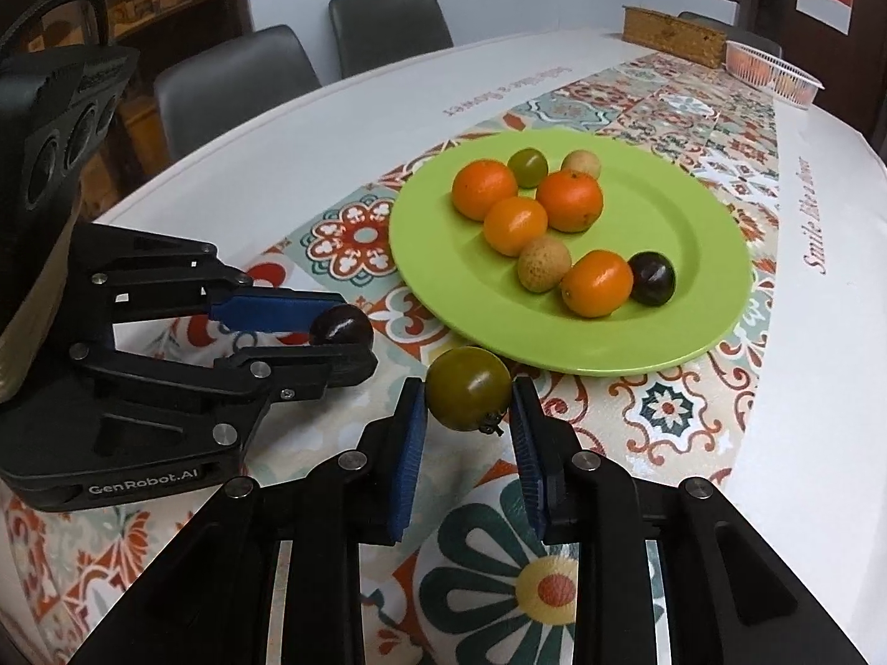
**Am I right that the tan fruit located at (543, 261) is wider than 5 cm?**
No

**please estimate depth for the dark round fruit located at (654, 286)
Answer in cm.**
17.0 cm

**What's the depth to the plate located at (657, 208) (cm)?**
23.8 cm

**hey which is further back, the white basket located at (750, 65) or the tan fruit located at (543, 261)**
The white basket

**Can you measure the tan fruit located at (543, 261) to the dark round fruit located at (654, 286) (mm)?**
56 mm

